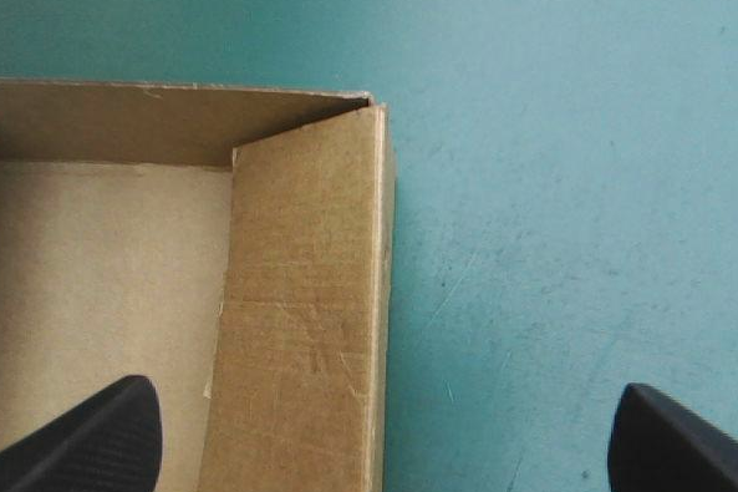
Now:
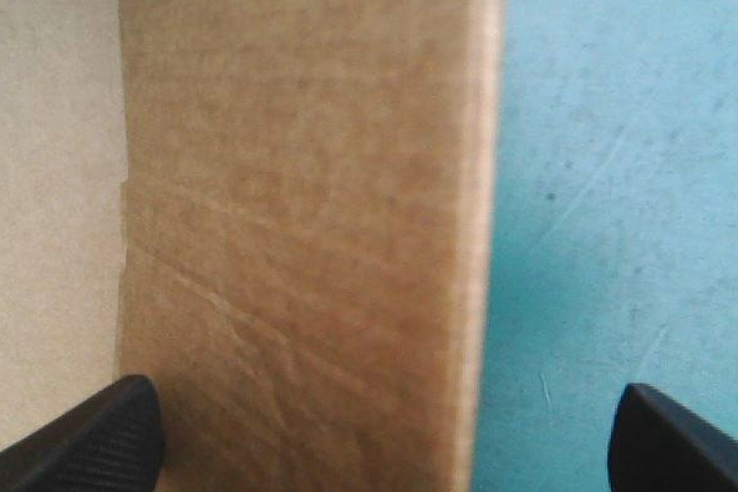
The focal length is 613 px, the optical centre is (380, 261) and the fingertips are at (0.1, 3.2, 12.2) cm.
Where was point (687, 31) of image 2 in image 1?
[499, 204]
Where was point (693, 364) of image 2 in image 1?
[527, 372]
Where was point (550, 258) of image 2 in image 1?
[446, 317]
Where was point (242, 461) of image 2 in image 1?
[291, 366]
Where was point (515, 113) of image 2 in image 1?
[422, 244]
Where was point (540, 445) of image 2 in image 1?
[450, 428]
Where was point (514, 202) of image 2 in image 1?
[424, 288]
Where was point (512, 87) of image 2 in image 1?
[418, 231]
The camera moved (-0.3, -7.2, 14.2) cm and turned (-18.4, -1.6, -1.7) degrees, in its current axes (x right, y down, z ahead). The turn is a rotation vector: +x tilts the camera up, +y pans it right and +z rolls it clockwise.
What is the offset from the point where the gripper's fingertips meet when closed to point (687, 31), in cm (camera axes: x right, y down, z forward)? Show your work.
In image 1: (499, 204)
Lens distortion: small
Corrected for the turn = (499, 204) rotated by (18.4, 1.6, 1.7) degrees = (533, -5)
Parallax in x = 533 - 687 = -154 px
Pixels from centre = 533 - 380 = 153 px
Depth = (focal length * move right - pixels from centre * move ahead) / parallax = (613 * (-0.3) - 153 * 14.2) / (-154) = (-183.9 - 2172.6) / (-154) = -2356.5 / (-154) = 15.3 cm
Right of the camera = (x - centre x) * depth / focal length = (687 - 380) * 15.3 / 613 = 7.7 cm
Down from the camera = (y - centre y) * depth / focal length = (31 - 261) * 15.3 / 613 = -5.7 cm
Offset = (right, down, depth) - fingertips = (7.7, -5.7, 15.3) - (0.1, 3.2, 12.2) = (7.6, -8.9, 3.1) cm
Between the fingers? no
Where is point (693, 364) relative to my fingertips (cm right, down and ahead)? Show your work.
In image 1: (527, 372)
Lens distortion: small
Corrected for the turn = (527, 372) rotated by (18.4, 1.6, 1.7) degrees = (544, 178)
Parallax in y = 178 - 364 = -186 px
Pixels from centre = 178 - 261 = -83 px
Depth = (focal length * move down - pixels from centre * move ahead) / parallax = (613 * (-7.2) - (-83) * 14.2) / (-186) = (-4413.6 - (-1178.6)) / (-186) = -3235 / (-186) = 17.4 cm
Right of the camera = (x - centre x) * depth / focal length = (693 - 380) * 17.4 / 613 = 8.9 cm
Down from the camera = (y - centre y) * depth / focal length = (364 - 261) * 17.4 / 613 = 2.9 cm
Offset = (right, down, depth) - fingertips = (8.9, 2.9, 17.4) - (0.1, 3.2, 12.2) = (8.8, -0.3, 5.2) cm
Between the fingers? no
